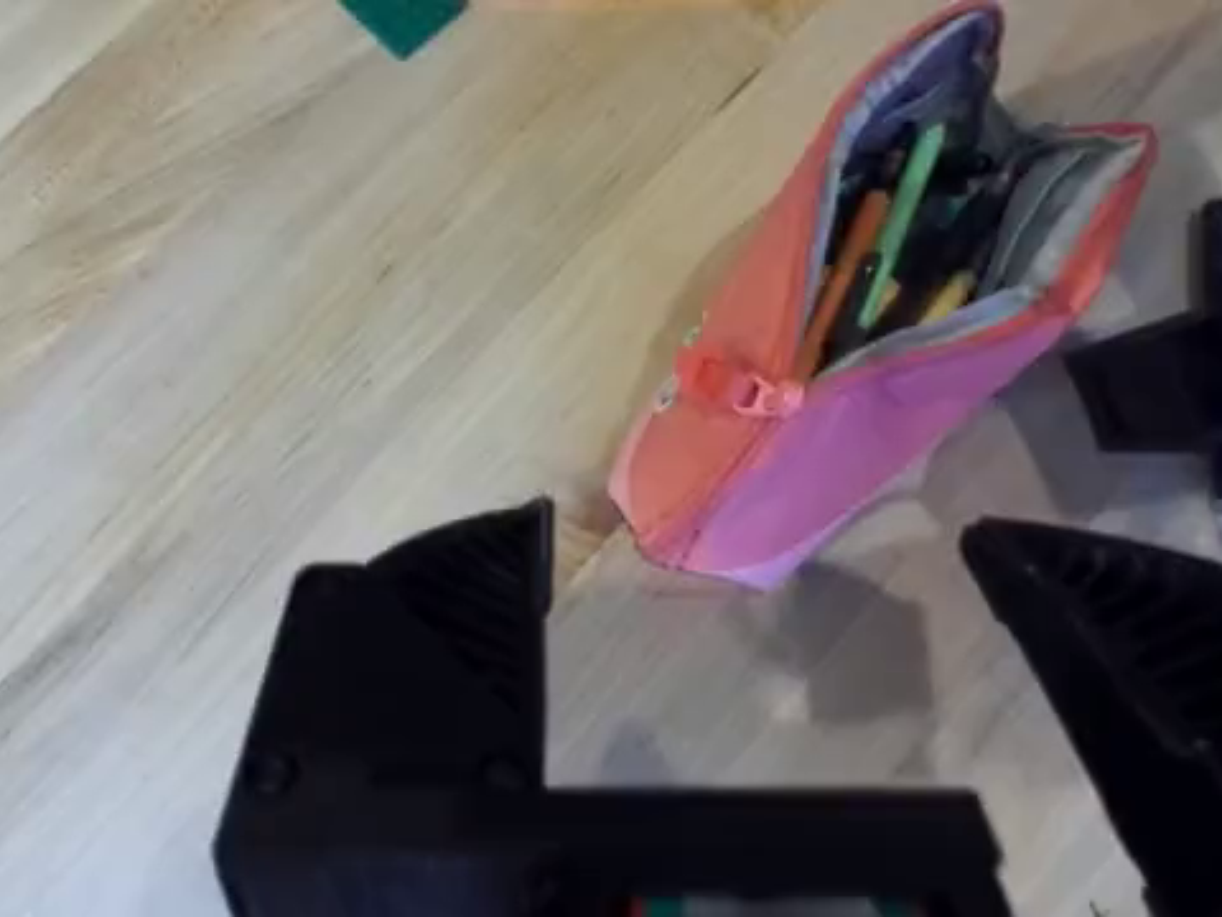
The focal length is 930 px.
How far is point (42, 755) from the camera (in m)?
0.353
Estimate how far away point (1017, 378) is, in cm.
38.0
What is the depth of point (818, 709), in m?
0.351
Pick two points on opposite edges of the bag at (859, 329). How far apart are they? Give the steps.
Real size ~ 22.4 cm
Edge pixels: (669, 567), (1021, 129)
Size in the image = sqrt((1021 - 669)**2 + (567 - 129)**2) = 562 px
